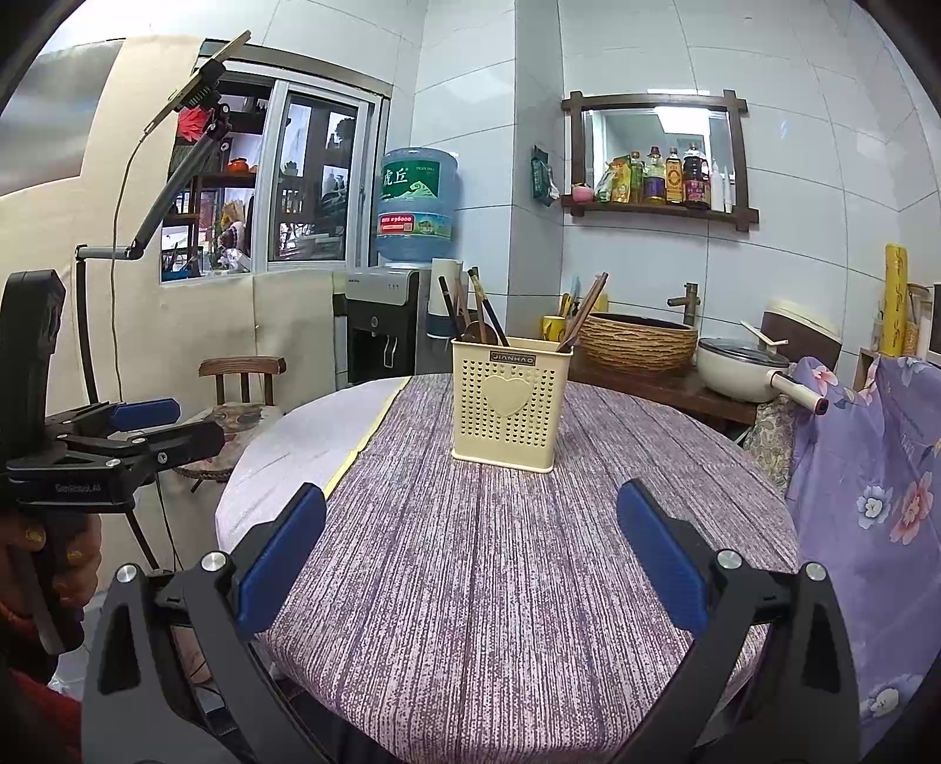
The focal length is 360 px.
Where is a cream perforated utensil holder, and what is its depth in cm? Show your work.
Pixel: (507, 391)
Endpoints: (453, 392), (561, 409)
Apparent size = sqrt((561 - 453)**2 + (409 - 392)**2) = 109 px
Physical size ~ 13.0 cm
Distance = focal length * physical size / apparent size = 360 * 13.0 / 109 = 42.9 cm
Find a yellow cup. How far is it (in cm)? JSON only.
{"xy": [553, 324], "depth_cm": 128.4}
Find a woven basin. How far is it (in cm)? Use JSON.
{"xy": [625, 343], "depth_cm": 89.7}
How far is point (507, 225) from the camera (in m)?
1.069
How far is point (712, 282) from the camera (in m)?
1.037
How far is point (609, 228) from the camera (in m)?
1.235
